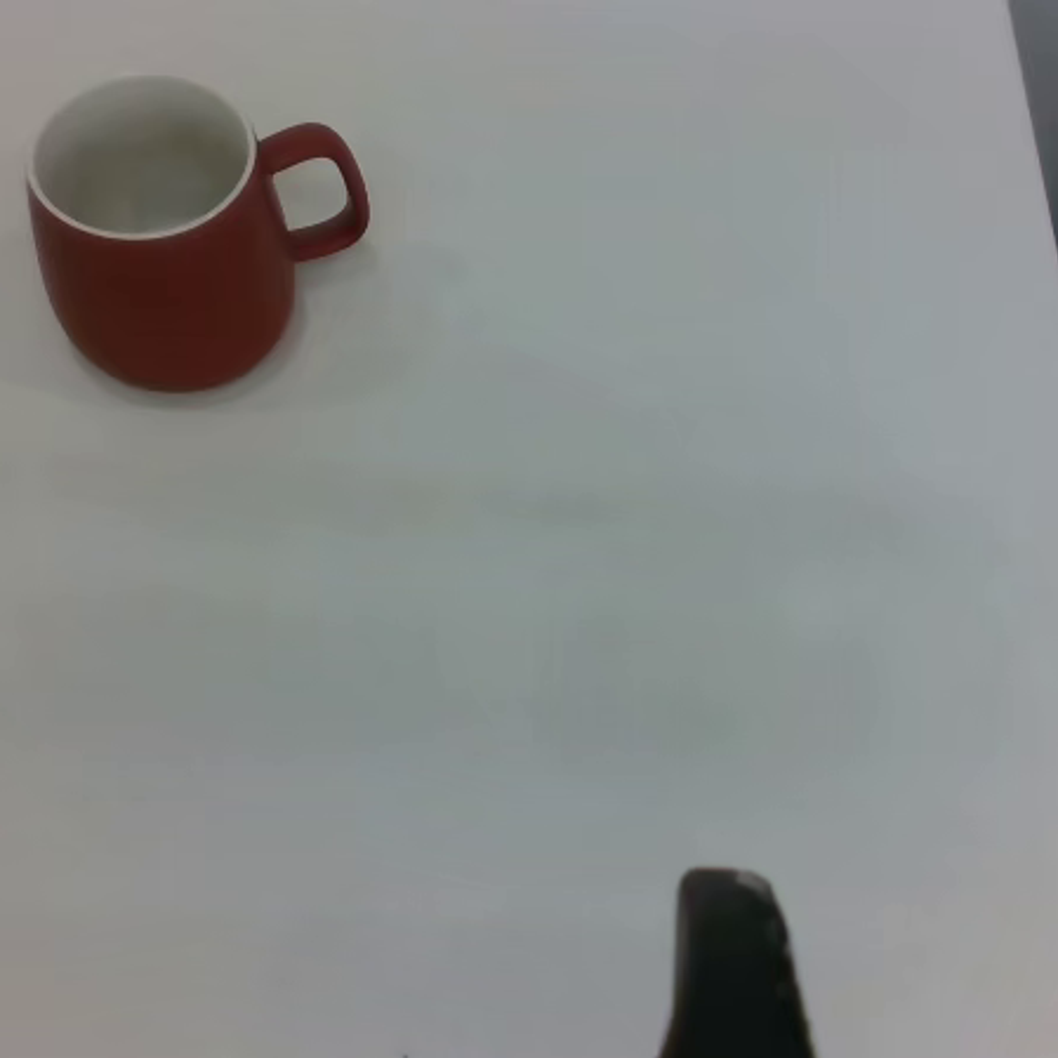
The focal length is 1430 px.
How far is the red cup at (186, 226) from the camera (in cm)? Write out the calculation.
True span ≈ 11.0 cm
Edge pixels: (135, 385), (227, 103)
Span in the image = √((227 − 135)² + (385 − 103)²) = 297 px
Depth = focal length × true span / span in the image = 1430 × 11.0 / 297 = 53.0 cm
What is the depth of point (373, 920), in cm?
45.8
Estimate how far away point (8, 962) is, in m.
0.451
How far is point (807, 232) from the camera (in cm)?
59.4
